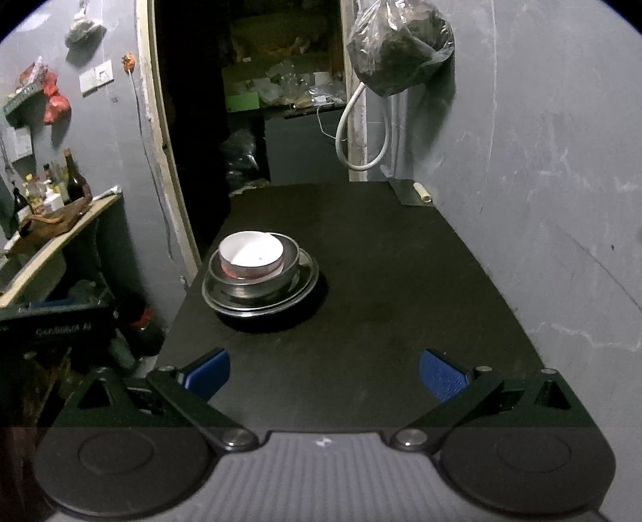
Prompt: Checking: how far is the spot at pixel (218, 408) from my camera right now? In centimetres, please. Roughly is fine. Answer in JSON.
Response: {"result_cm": 27}

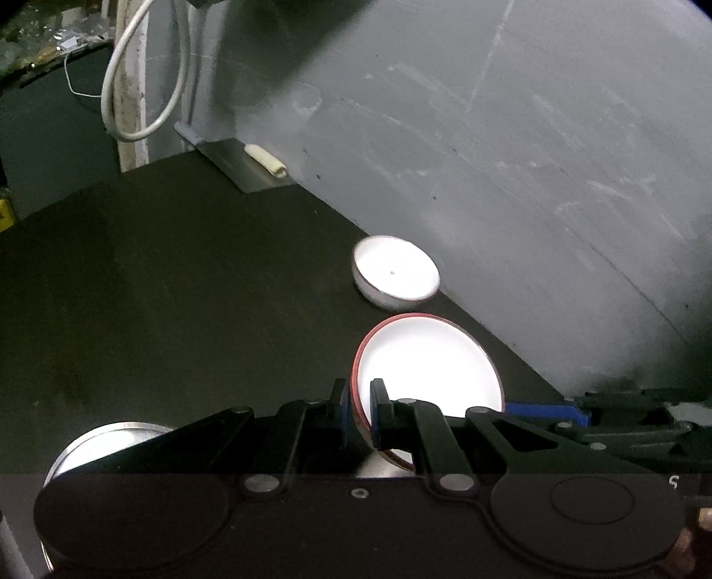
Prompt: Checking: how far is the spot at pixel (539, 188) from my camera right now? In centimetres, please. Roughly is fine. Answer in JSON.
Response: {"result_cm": 25}

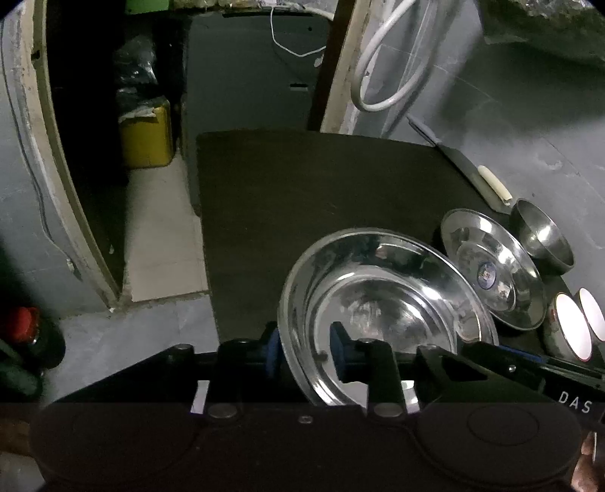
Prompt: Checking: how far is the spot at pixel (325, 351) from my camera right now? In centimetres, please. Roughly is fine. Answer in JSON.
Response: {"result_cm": 16}

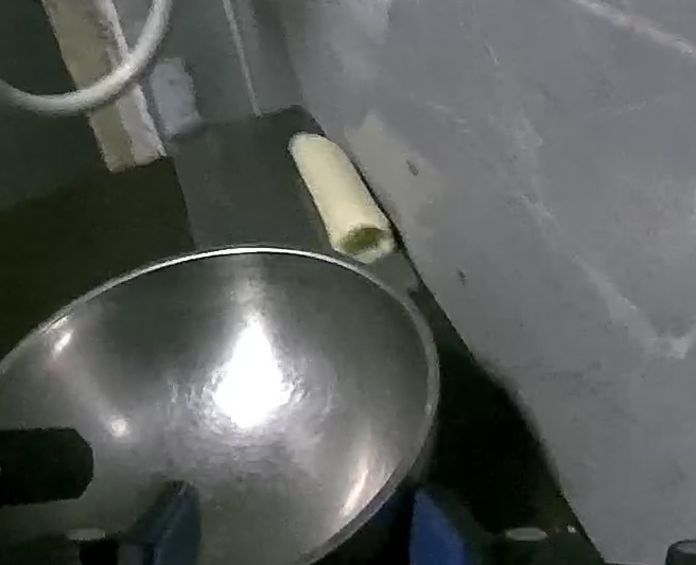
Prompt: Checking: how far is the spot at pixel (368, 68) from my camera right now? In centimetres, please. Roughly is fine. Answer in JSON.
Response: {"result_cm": 28}

